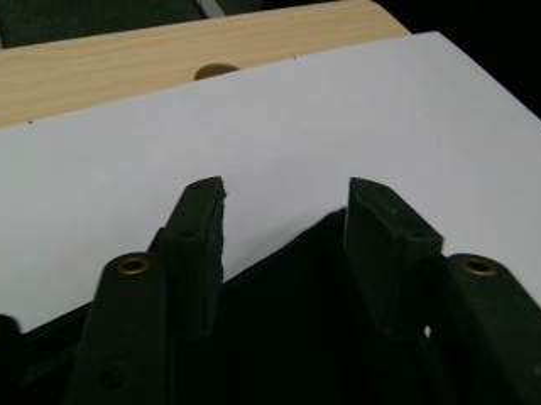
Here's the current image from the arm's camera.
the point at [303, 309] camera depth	7.6 inches
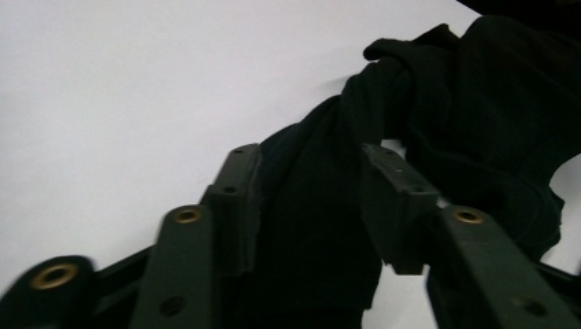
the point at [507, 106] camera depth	7.4 inches
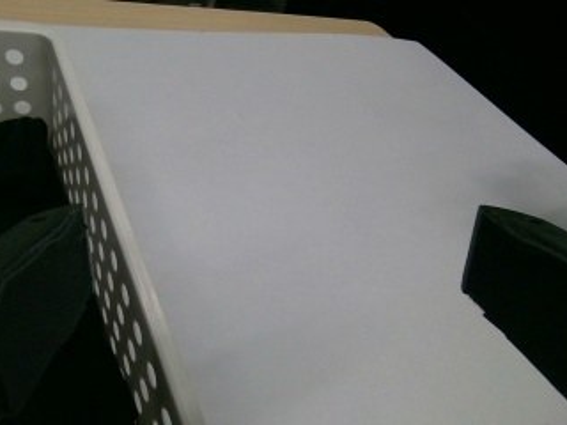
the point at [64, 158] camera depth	8.1 inches
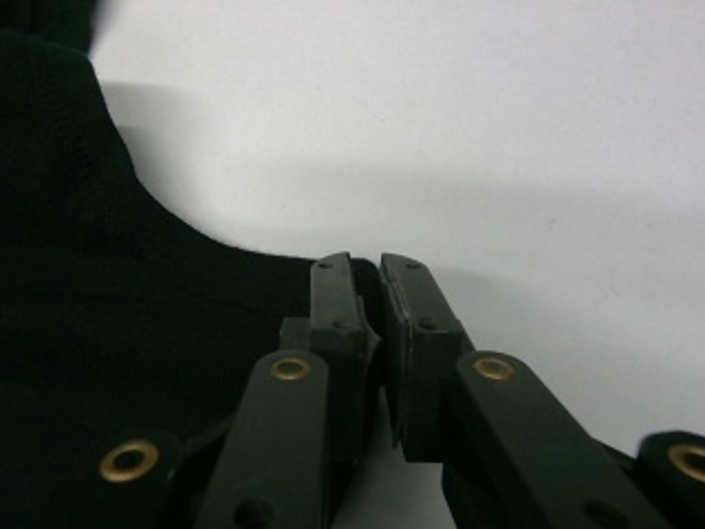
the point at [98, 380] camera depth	4.6 inches
